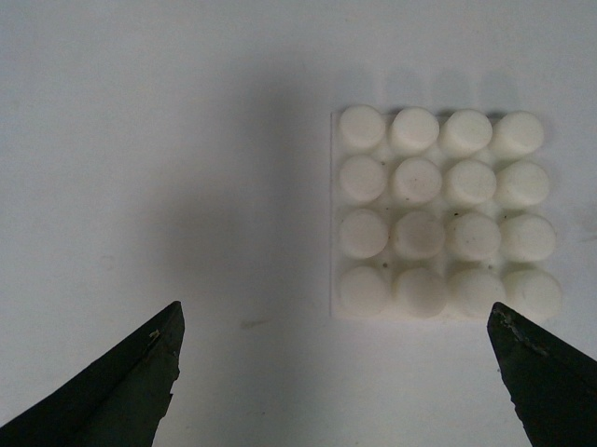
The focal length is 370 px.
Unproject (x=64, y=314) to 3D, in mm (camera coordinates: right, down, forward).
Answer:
(-137, 51, 215)

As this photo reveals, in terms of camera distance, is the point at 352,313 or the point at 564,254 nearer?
the point at 352,313

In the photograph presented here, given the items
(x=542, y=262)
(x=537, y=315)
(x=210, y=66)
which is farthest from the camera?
(x=210, y=66)

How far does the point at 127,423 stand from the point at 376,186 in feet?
0.59

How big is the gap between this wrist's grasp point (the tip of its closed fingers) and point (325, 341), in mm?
126

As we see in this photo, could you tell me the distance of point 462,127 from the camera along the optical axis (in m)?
0.23

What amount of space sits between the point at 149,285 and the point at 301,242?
0.10 m

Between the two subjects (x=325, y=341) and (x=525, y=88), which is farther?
(x=525, y=88)

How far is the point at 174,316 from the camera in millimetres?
93

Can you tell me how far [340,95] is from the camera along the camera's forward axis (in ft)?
0.83

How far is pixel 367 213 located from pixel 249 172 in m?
0.08

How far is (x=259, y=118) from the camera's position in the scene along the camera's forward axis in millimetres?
248

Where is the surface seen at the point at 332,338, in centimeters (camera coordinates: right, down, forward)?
(2.0, 6.5, 21.9)

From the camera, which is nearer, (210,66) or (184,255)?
(184,255)

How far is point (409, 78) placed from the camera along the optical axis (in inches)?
10.12

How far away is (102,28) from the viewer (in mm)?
262

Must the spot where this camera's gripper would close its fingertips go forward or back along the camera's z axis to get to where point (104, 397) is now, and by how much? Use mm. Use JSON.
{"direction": "back", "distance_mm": 35}

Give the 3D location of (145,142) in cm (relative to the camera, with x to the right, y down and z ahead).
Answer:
(-10.1, -5.6, 24.2)

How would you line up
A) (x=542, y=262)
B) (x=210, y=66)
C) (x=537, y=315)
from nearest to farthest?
(x=537, y=315) < (x=542, y=262) < (x=210, y=66)

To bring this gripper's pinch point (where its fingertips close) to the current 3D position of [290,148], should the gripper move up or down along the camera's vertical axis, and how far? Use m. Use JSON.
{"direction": "up", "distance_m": 0.075}

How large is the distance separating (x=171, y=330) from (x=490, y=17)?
30.6cm

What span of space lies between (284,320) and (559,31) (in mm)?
284

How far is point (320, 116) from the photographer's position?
0.25 metres

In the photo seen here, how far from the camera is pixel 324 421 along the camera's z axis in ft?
0.69

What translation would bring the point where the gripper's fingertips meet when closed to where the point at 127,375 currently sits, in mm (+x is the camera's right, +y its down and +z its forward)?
(-41, 6, -28)

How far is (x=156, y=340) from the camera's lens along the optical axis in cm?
8.2
